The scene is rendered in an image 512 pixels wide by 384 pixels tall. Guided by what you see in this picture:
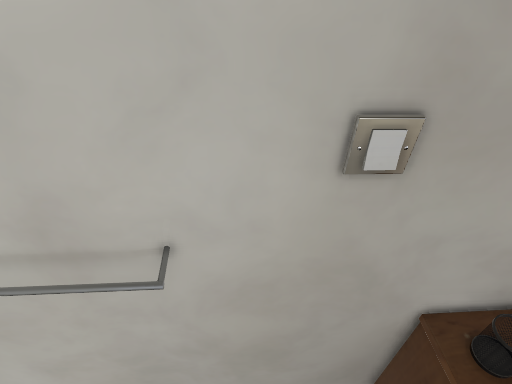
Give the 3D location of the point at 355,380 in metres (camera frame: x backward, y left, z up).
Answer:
(-0.968, -0.307, -0.581)

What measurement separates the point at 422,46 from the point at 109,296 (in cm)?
62.3

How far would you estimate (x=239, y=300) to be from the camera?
2.058ft

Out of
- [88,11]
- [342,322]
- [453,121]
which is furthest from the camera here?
[342,322]

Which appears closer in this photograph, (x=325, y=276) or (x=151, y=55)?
(x=151, y=55)

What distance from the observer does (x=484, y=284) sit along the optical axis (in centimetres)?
65.7

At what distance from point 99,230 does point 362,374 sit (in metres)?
0.874

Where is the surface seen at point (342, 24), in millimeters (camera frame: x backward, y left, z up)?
(-314, -86, 167)

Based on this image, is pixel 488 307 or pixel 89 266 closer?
pixel 89 266

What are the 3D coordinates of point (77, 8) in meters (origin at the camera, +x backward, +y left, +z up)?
(-0.289, 0.164, 0.169)

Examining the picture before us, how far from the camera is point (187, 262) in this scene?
53.8 cm

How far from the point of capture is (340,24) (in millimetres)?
314

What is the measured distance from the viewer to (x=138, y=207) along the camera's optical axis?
1.475 ft

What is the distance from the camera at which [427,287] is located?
64.8 cm

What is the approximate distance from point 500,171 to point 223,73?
0.419 metres

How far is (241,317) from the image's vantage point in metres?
0.671

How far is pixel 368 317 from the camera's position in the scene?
71.2 centimetres

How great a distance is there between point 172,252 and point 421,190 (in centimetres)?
40.1

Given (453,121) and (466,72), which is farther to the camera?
(453,121)

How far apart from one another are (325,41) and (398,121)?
0.441 ft

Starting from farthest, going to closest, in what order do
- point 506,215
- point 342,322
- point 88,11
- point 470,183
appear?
point 342,322 > point 506,215 > point 470,183 > point 88,11

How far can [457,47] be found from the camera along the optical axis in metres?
0.337

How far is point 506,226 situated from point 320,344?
19.15 inches
